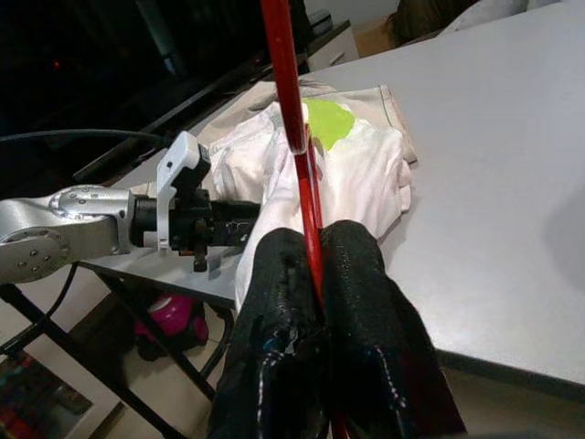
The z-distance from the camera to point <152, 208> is 34 centimeters.
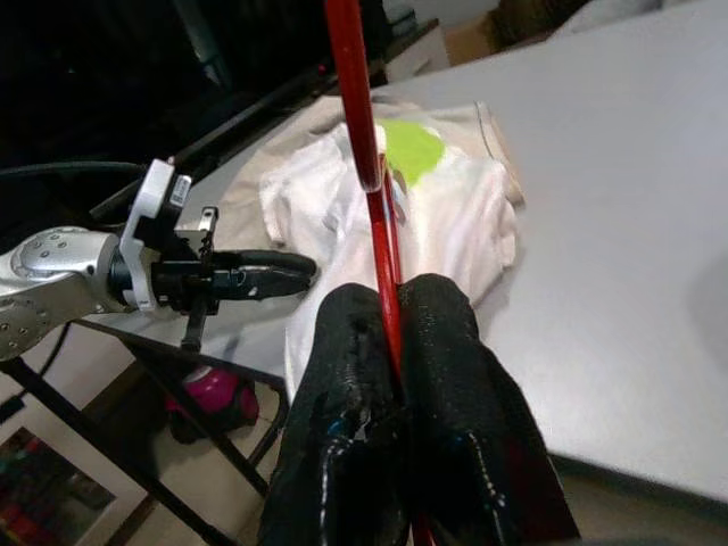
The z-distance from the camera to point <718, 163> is 34 centimeters.
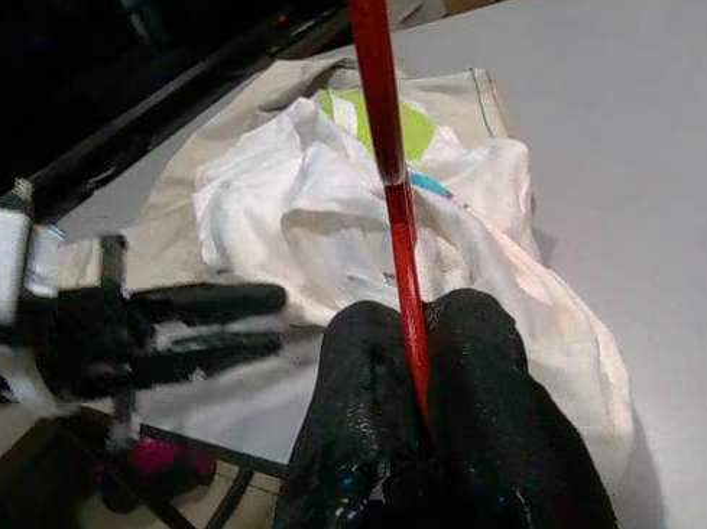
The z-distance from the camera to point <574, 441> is 6 centimeters.
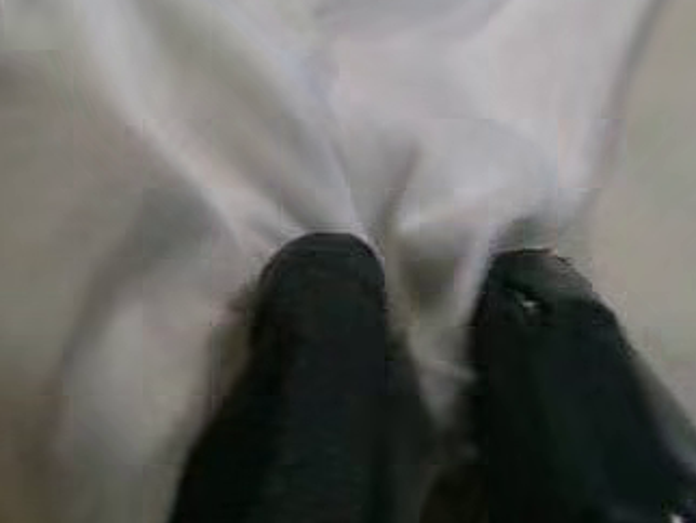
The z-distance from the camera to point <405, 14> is 14 centimeters.
